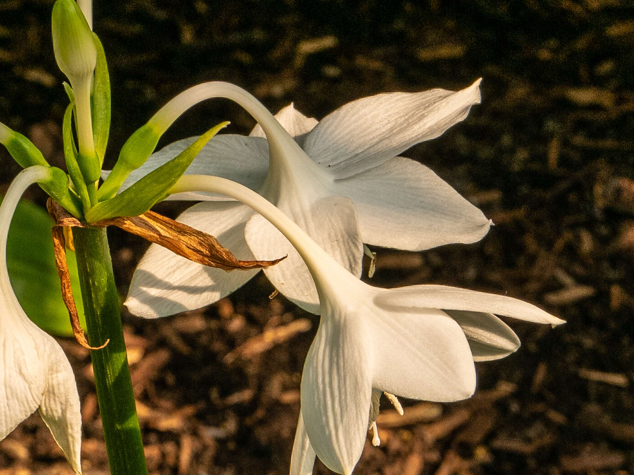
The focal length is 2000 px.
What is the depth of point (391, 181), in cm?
41.7
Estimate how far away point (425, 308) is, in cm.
40.2
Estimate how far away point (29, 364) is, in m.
0.376
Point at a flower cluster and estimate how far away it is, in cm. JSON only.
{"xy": [229, 208], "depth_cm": 42.0}
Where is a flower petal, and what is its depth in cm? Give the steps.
Position in the image: (461, 303)
Edges: (373, 292), (565, 322)
Apparent span = √((565 − 373)² + (322 − 292)²) = 194 px
Physical span ≈ 3.9 cm
Distance = focal length × physical span ÷ apparent span = 2000 × 3.9 ÷ 194 = 40.2 cm
